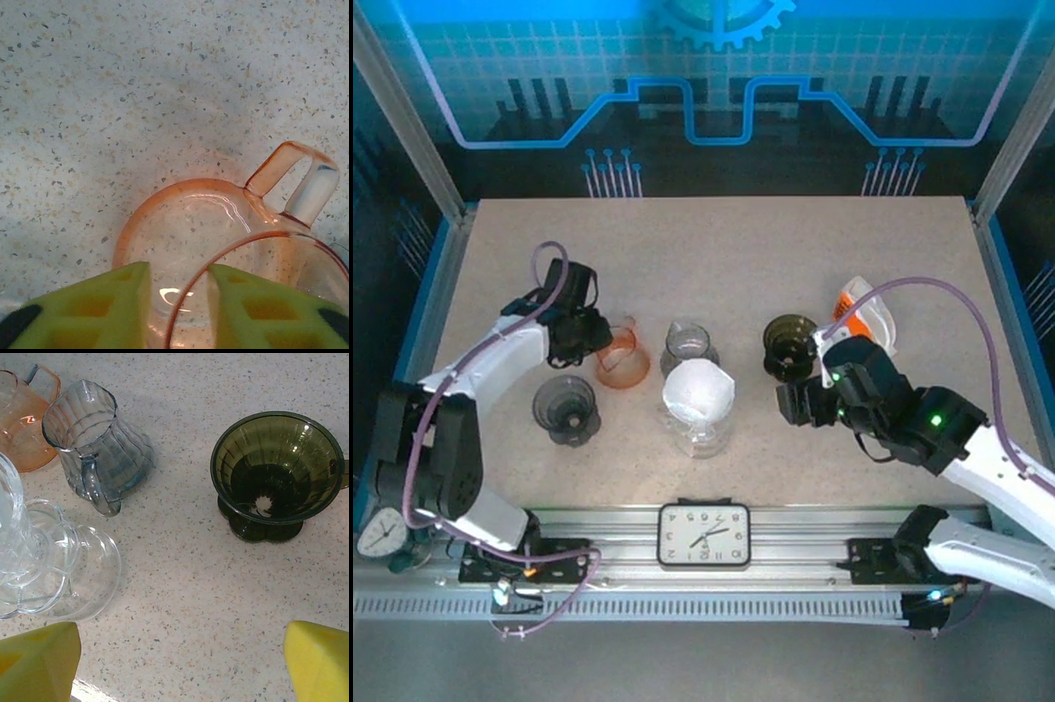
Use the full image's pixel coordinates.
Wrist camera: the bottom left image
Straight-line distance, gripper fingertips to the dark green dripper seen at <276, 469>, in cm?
Close to 23.5 cm.

